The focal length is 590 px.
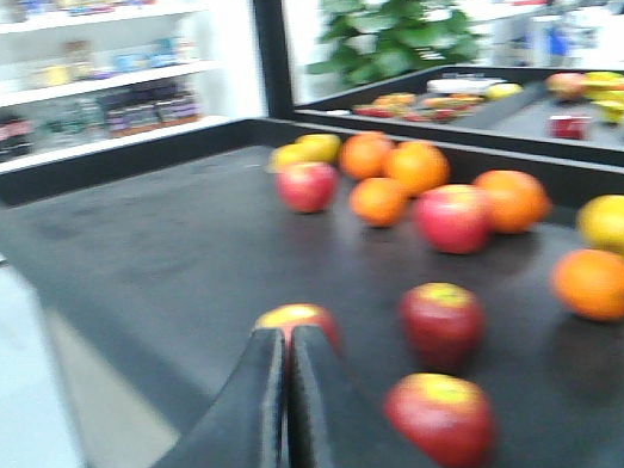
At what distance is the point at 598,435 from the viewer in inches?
19.48

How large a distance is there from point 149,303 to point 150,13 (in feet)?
8.299

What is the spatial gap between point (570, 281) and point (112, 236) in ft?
2.325

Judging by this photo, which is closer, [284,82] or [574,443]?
[574,443]

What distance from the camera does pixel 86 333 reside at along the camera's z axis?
686 millimetres

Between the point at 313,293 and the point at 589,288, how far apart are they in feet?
1.024

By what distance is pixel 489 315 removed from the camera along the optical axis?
673 millimetres

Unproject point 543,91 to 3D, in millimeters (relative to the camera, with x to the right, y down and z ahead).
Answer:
(657, -407, 1721)

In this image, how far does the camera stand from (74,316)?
0.712 meters

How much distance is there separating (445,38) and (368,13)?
1.328ft

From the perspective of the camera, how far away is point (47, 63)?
296.2cm

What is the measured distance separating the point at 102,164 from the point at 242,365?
1.305 metres

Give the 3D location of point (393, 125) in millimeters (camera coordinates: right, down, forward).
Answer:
(179, -239, 1315)

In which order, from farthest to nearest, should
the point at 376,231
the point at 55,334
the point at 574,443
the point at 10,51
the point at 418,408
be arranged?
1. the point at 10,51
2. the point at 55,334
3. the point at 376,231
4. the point at 574,443
5. the point at 418,408

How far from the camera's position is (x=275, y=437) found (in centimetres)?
8.1

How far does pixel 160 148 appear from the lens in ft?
4.570

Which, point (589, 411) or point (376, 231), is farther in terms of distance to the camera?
point (376, 231)

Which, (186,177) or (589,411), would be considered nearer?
(589,411)

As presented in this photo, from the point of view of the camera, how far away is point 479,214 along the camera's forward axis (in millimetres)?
795

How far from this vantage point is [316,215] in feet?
3.347

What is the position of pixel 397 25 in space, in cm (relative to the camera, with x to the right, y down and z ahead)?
(39.8, -97.3, 277.3)

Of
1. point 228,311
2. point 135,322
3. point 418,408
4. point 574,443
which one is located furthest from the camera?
point 228,311

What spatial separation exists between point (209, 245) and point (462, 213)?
39.1 centimetres
